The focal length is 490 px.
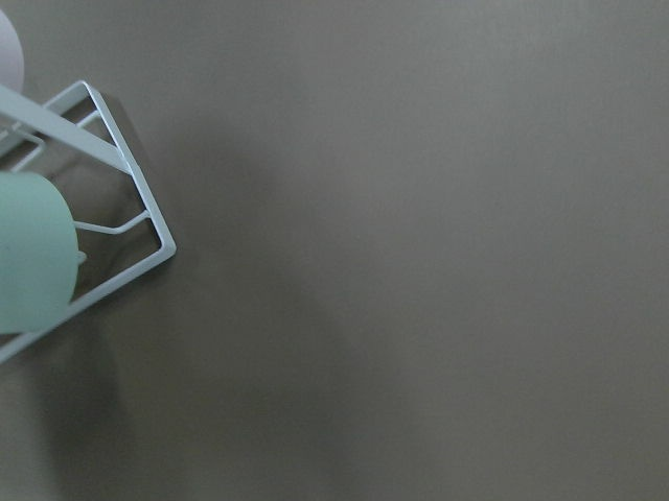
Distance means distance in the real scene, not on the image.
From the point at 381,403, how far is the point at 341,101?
0.605 feet

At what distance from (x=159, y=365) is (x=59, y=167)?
154 millimetres

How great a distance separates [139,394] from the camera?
0.302 metres

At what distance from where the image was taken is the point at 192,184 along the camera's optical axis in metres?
0.313

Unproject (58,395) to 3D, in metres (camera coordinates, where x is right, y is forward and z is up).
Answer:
(-0.177, 0.311, -0.091)

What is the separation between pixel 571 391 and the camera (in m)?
0.263

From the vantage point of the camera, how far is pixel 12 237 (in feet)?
0.647

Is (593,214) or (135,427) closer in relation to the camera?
(593,214)

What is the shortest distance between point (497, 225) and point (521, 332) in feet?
0.202

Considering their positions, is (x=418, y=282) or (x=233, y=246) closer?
(x=418, y=282)

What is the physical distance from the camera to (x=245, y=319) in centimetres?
29.6

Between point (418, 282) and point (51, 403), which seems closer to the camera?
point (418, 282)

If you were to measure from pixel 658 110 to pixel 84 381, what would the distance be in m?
0.381

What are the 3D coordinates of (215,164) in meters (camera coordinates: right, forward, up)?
(-0.077, 0.313, 0.057)

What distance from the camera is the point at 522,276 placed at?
0.274 m

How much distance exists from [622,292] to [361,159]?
165mm

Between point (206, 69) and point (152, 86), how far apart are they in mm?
39

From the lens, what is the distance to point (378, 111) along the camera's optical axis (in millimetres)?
300

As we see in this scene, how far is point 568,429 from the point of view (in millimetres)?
261

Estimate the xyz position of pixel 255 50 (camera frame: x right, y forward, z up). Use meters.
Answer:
(-0.052, 0.319, 0.133)

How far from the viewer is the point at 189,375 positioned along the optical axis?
0.298 metres
